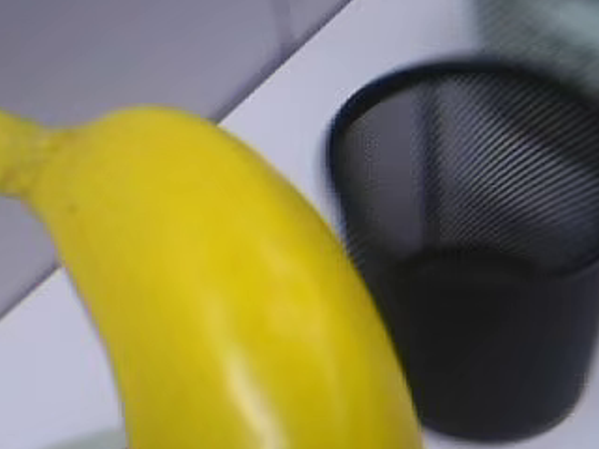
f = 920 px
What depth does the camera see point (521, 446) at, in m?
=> Its depth is about 0.301 m.
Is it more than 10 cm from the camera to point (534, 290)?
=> Yes
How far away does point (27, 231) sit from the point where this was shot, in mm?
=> Depth: 366 mm.
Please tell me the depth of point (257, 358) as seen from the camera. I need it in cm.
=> It's roughly 9.9 cm from the lens.
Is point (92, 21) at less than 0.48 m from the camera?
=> Yes
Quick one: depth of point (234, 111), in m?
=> Somewhere near 0.433 m.
